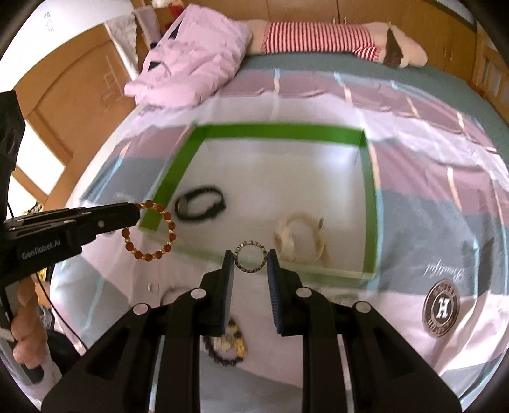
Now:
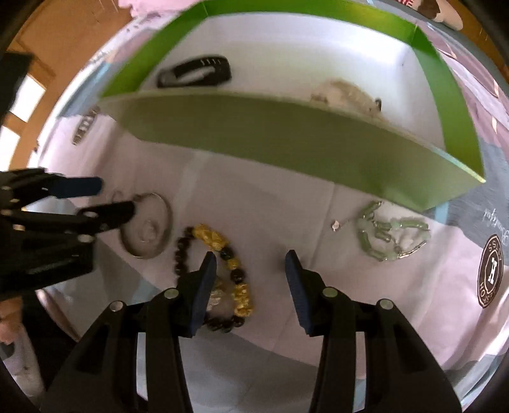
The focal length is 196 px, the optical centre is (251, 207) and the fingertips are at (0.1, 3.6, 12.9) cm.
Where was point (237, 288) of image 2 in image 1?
[237, 341]
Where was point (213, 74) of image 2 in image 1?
[212, 208]
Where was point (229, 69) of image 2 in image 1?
[223, 201]
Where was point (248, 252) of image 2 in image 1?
[244, 321]
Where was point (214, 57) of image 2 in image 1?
[212, 189]
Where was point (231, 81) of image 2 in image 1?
[225, 210]
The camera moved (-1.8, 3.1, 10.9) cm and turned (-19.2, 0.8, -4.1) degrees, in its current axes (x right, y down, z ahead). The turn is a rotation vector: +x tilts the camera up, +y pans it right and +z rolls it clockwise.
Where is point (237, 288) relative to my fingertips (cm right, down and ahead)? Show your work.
Match in image 1: (237, 341)
Lens distortion: too large to triangulate
Depth by eye ≈ 11.9 cm
Right of the camera ≈ -0.9 cm
Down from the camera ≈ 5.3 cm
From the fingertips = (right, down, depth) - fingertips = (-0.9, 5.3, 11.9) - (0.1, 3.6, 12.9) = (-1.0, 1.7, -1.0) cm
If I closed now, would that point be between the fingertips? maybe
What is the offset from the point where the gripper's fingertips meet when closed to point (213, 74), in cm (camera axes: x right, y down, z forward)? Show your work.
Match in image 1: (212, 208)
Lens distortion: too large to triangulate
Depth by eye ≈ 15.4 cm
Right of the camera ≈ -3.7 cm
Down from the camera ≈ -12.7 cm
From the fingertips = (right, down, depth) - fingertips = (-3.7, -12.7, 15.4) - (0.1, 3.6, 12.9) = (-3.8, -16.3, 2.5) cm
If I closed now, would that point be between the fingertips? no
